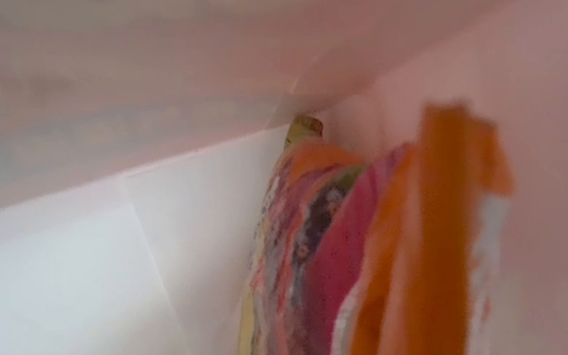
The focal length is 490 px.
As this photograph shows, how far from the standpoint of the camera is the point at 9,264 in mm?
275

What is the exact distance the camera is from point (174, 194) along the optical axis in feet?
0.903

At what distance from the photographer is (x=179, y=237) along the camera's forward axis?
0.265 m

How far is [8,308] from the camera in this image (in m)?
0.263
